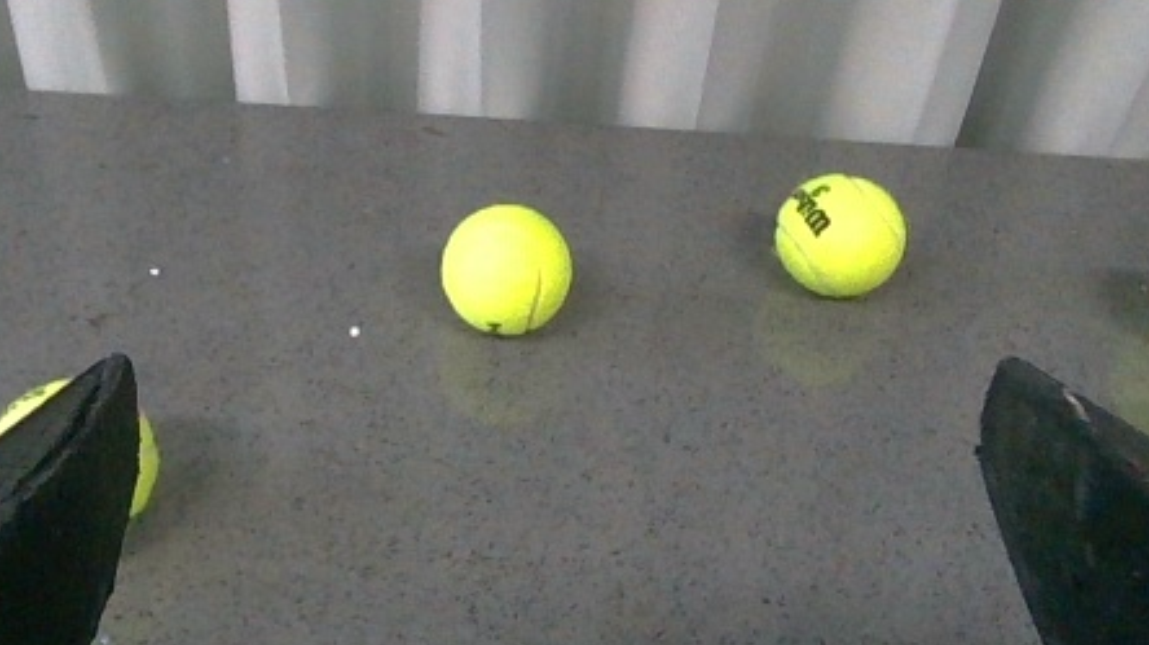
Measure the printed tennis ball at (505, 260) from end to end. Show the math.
Real span ~ 6.6 cm
Opposite edges: (505, 205), (505, 335)
Apparent span = 335 - 205 = 130 px
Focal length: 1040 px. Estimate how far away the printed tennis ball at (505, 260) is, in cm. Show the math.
Distance from the camera = focal length * real span / apparent span = 1040 * 6.6 / 130 = 52.8 cm
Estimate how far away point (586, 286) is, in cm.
58.5
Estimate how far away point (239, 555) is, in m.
0.417
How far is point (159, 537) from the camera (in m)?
0.422
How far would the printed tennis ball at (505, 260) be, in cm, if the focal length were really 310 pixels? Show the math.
Distance from the camera = focal length * real span / apparent span = 310 * 6.6 / 130 = 15.7 cm
